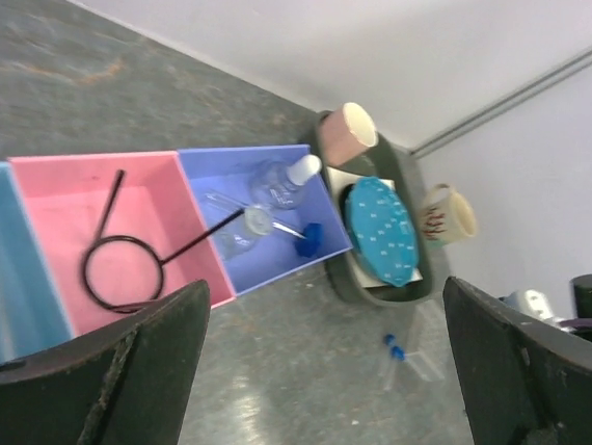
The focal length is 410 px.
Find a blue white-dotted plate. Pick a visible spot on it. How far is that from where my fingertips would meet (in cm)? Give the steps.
Where the fingertips would meet: at (325, 283), depth: about 14.9 cm
Blue white-dotted plate: at (380, 228), depth: about 71.5 cm
Forward = object depth - fingertip depth = 71.5 - 14.9 = 56.6 cm
Right of the fingertips: about 9.0 cm
Down from the fingertips: about -2.6 cm
Straight-line distance = sqrt(forward^2 + right^2 + down^2) = sqrt(56.6^2 + 9.0^2 + (-2.6)^2) = 57.4 cm
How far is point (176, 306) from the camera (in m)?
0.116
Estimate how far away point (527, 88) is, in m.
0.924
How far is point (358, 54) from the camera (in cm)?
70.4
